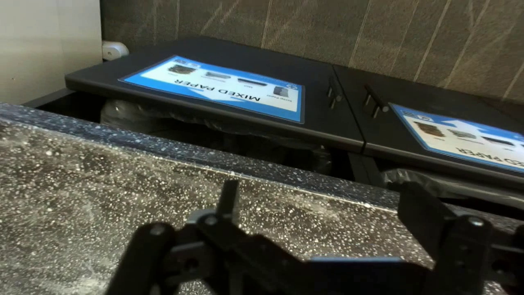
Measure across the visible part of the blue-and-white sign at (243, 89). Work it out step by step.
Physical size: about 28.2 cm
Opposite edges: (148, 68), (303, 103)
Size in pixels = sqrt((303 - 148)^2 + (103 - 68)^2) = 159 px
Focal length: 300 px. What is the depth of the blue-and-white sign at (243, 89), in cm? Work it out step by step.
Distance from the camera = focal length * physical size / size in pixels = 300 * 28.2 / 159 = 53.2 cm
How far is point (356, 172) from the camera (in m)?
0.38
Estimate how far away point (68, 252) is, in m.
0.35
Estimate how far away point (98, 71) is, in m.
0.48
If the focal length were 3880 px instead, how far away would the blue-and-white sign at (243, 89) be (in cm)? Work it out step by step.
Distance from the camera = focal length * physical size / size in pixels = 3880 * 28.2 / 159 = 688.2 cm
